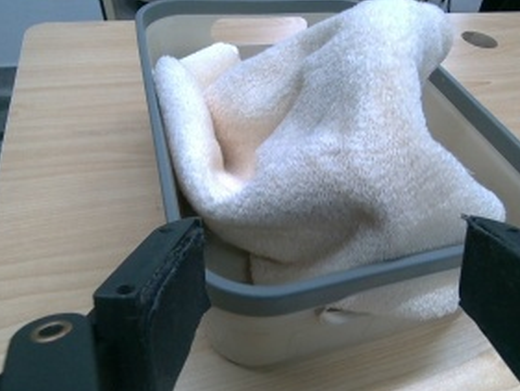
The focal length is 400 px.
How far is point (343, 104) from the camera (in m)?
0.16
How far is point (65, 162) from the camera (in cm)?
30.2
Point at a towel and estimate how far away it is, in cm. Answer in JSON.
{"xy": [326, 138], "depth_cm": 15.2}
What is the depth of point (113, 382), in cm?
7.0
